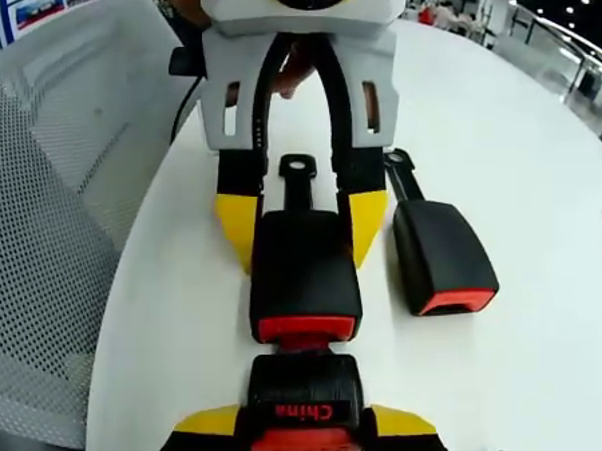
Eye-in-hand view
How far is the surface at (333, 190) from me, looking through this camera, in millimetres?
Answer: 214 millimetres
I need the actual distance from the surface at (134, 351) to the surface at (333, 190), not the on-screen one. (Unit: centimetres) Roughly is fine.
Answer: 17 centimetres
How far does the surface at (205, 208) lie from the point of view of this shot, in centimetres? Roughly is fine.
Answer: 20 centimetres
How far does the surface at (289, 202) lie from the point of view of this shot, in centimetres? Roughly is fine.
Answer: 20 centimetres
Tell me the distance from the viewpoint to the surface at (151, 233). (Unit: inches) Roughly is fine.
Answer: 7 inches
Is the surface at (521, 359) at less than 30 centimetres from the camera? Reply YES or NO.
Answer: YES
